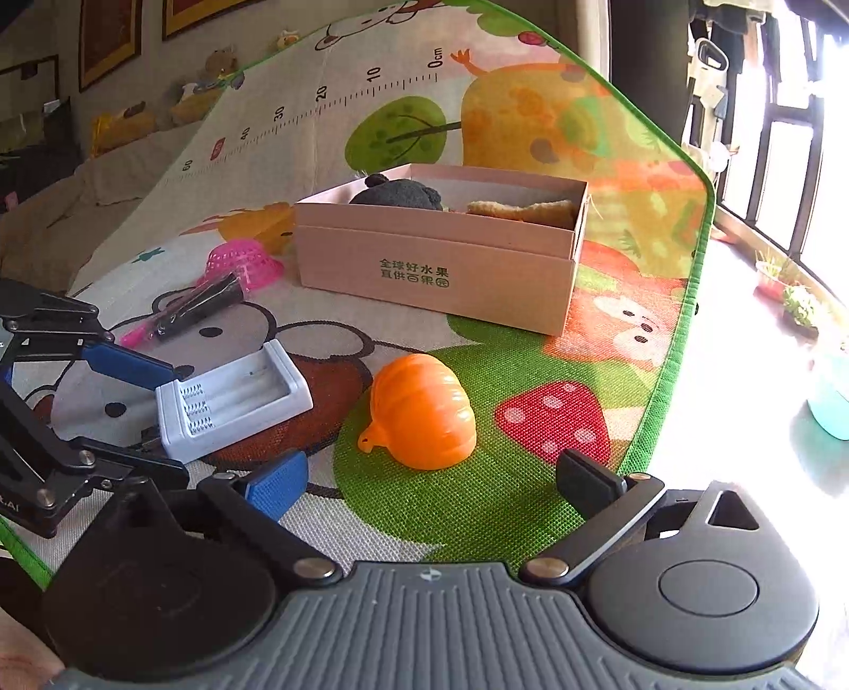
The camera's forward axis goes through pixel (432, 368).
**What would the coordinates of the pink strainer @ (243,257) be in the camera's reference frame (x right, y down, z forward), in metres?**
(-0.158, -0.085, 0.301)

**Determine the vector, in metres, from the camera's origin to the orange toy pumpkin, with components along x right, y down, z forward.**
(-0.003, 0.023, 0.150)

